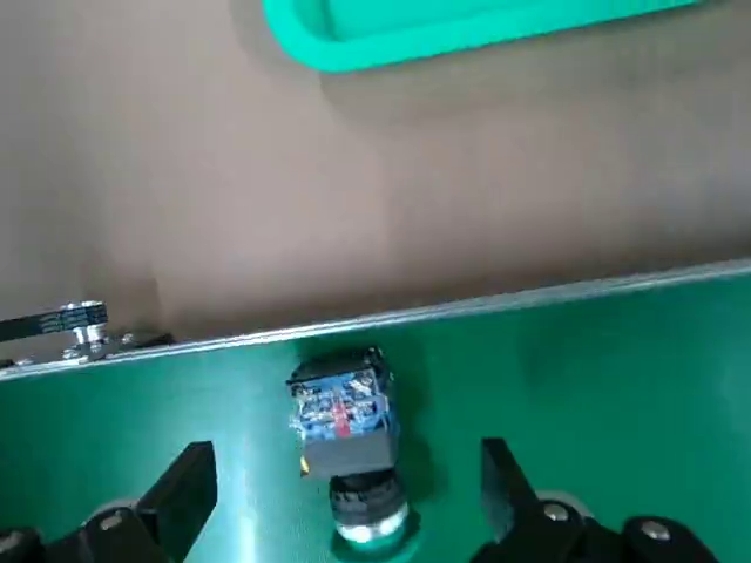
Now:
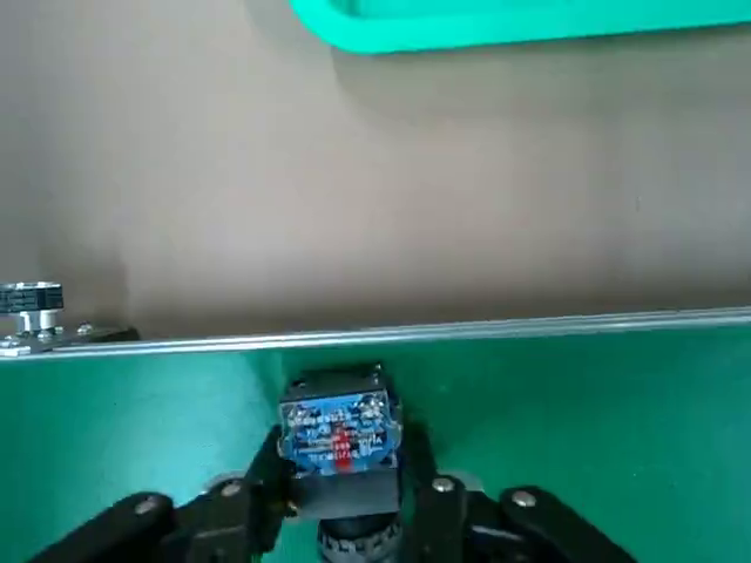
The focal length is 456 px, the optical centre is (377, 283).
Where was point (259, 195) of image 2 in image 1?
[265, 206]
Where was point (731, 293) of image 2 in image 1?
[705, 255]
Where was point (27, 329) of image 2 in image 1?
[81, 342]
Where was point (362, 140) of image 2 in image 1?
[351, 148]
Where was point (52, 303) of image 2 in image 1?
[99, 318]
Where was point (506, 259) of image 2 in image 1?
[491, 243]
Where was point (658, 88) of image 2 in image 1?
[619, 71]
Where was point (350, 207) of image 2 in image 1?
[346, 209]
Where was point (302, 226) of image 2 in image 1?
[305, 231]
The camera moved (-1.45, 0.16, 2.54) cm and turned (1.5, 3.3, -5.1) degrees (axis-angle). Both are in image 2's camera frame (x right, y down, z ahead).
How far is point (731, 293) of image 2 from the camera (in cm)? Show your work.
Match in image 1: (705, 255)
Lens distortion: small
Corrected for the turn = (705, 255) rotated by (-1.5, -3.3, 5.1) degrees = (667, 295)
Parallax in x = 667 - 731 = -64 px
Pixels from centre = 667 - 377 = 290 px
Depth = (focal length * move right - pixels from centre * move ahead) / parallax = (456 * (-1.45) - 290 * 2.54) / (-64) = (-661.2 - 736.6) / (-64) = -1397.8 / (-64) = 21.8 cm
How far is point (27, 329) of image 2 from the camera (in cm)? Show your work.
Match in image 1: (81, 342)
Lens distortion: small
Corrected for the turn = (81, 342) rotated by (-1.5, -3.3, 5.1) degrees = (36, 328)
Parallax in x = 36 - 27 = 9 px, too small to triangulate
Depth: about 20.0 cm
